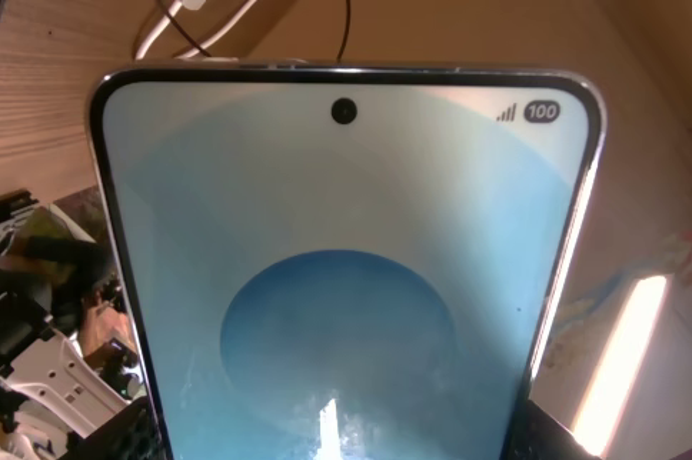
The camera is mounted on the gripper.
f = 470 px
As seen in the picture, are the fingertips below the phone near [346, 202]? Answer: Yes.
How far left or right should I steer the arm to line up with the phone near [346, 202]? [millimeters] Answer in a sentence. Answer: I need to move sideways to line up with the phone near [346, 202], and the move is 3 millimetres to the right.
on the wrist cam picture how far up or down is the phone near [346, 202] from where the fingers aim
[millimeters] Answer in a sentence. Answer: The up/down move of the end effector in its own frame that lines it up with the phone near [346, 202] is 49 millimetres up.
